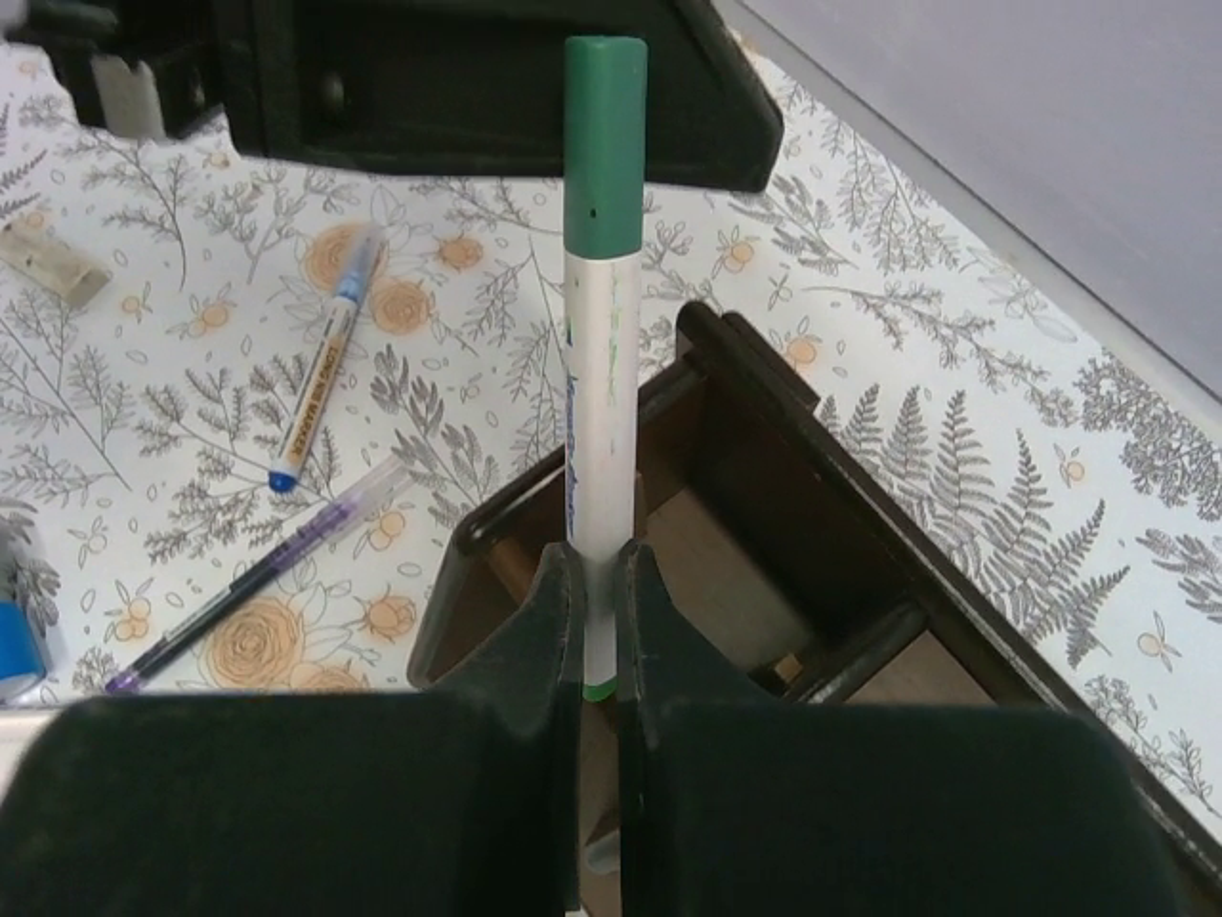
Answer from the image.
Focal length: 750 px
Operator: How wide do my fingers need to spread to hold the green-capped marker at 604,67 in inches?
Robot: 0.5 in
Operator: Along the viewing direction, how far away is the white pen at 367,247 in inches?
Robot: 13.9 in
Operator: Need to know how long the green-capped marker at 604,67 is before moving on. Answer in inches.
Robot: 4.2 in
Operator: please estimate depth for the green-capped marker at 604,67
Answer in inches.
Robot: 4.2 in
